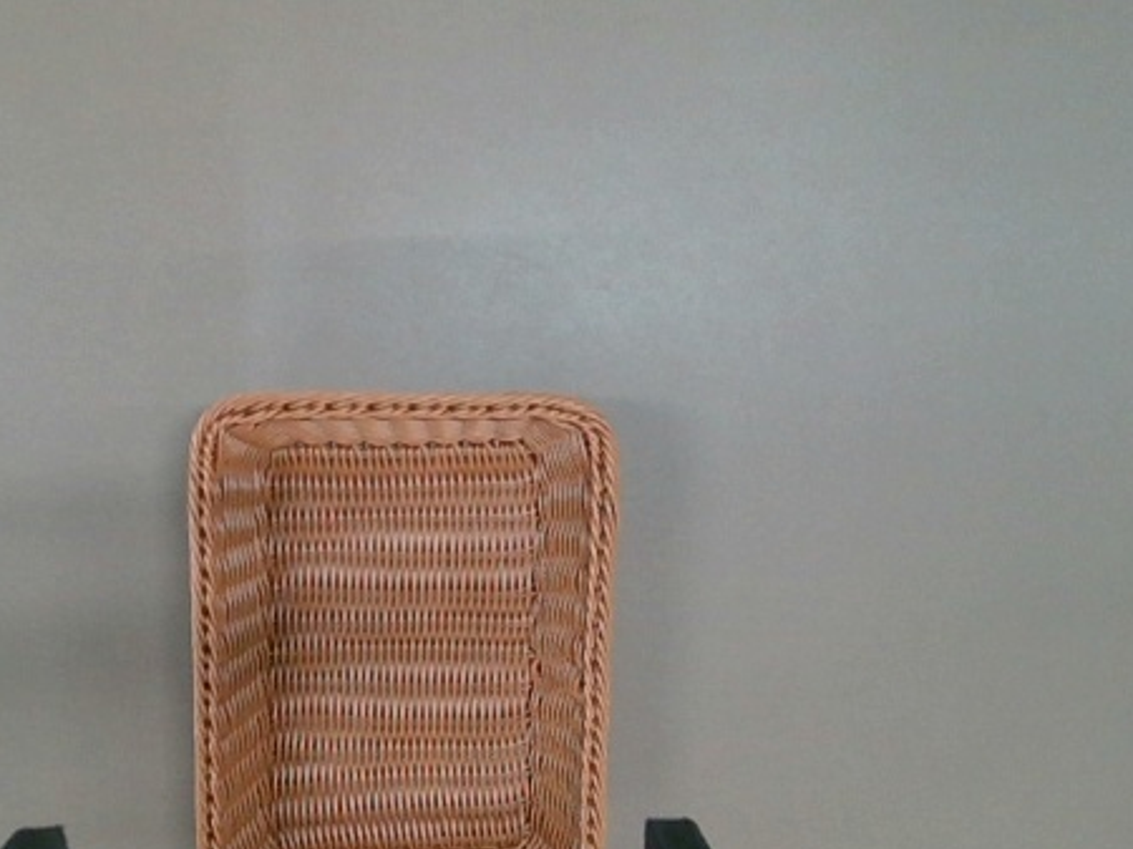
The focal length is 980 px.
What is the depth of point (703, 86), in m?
0.586
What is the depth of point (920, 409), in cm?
60.9
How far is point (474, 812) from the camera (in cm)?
63.6
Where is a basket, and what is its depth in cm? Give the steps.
Pixel: (404, 555)
Endpoints: (197, 672), (605, 672)
Apparent span = 605 - 197 = 408 px
Actual span ≈ 24.0 cm
Depth = focal length · actual span / apparent span = 980 · 24.0 / 408 = 57.6 cm
